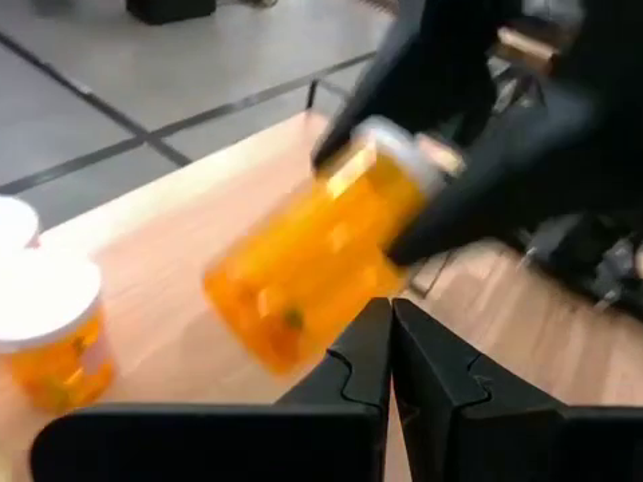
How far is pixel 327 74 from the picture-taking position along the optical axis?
111.22 inches

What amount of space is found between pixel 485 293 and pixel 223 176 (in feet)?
1.099

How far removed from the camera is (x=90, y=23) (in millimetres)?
2747

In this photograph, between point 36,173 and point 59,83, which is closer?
point 36,173

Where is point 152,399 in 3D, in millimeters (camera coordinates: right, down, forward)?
(-81, 77, 216)

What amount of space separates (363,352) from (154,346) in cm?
19.2

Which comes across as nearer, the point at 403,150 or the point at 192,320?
the point at 403,150

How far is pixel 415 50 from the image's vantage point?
153mm

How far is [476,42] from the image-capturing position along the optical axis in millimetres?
167

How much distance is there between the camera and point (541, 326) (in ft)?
1.578

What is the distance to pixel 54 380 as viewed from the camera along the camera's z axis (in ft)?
0.616

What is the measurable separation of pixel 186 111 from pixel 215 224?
6.913 ft

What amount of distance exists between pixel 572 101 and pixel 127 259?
0.828 feet

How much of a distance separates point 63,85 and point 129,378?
2.457 meters

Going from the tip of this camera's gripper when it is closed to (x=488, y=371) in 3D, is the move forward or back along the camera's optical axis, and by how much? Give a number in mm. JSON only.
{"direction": "back", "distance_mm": 43}

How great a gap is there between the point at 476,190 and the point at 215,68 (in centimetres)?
276.8

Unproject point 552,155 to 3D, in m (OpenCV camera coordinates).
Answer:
(0.067, -0.025, 0.121)

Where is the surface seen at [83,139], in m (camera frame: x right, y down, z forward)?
(-1.009, -0.432, 1.934)

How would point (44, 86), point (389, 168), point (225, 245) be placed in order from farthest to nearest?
point (44, 86)
point (225, 245)
point (389, 168)

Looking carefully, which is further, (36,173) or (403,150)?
(36,173)

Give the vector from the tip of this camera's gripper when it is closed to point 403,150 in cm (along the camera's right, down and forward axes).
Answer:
(0.7, -4.8, 2.7)

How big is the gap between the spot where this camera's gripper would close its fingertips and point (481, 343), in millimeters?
387

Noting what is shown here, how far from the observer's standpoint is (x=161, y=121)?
7.005 ft

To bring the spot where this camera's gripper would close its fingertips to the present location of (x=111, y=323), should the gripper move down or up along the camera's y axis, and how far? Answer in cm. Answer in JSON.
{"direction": "down", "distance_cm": 2.5}

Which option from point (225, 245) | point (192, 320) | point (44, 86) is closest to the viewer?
point (192, 320)

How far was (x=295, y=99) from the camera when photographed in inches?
99.19

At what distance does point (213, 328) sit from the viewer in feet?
0.816
